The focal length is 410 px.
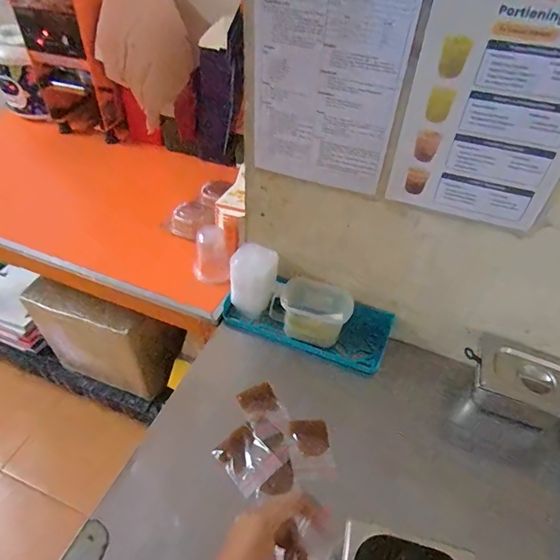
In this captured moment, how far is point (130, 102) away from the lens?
1250 millimetres

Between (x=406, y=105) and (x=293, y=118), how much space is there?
0.159 m

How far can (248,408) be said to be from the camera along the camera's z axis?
69.1 centimetres

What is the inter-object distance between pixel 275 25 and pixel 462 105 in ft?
0.844

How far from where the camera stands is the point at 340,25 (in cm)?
50.5

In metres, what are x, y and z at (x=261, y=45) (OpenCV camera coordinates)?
(-0.025, -0.314, 0.545)

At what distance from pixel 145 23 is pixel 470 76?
2.881 ft

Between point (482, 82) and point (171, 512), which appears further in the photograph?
point (171, 512)

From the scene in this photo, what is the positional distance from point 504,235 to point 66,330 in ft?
4.207

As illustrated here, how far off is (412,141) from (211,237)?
1.491 ft

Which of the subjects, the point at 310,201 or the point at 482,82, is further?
the point at 310,201

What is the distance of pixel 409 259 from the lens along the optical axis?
0.696 meters

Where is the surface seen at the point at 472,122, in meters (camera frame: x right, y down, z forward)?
(0.246, -0.201, 0.519)

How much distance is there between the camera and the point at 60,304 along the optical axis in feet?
4.031

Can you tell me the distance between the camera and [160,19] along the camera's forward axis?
3.484 feet

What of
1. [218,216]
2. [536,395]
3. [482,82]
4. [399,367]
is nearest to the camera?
[482,82]

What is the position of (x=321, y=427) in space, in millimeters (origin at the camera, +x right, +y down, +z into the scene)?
(70, 249, 687)

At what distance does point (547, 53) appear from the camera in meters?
0.450

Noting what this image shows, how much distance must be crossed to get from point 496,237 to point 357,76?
31.3 centimetres

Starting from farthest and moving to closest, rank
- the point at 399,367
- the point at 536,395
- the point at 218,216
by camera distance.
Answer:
the point at 218,216, the point at 399,367, the point at 536,395

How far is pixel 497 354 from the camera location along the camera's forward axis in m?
0.699

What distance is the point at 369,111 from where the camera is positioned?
557 mm

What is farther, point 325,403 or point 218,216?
point 218,216
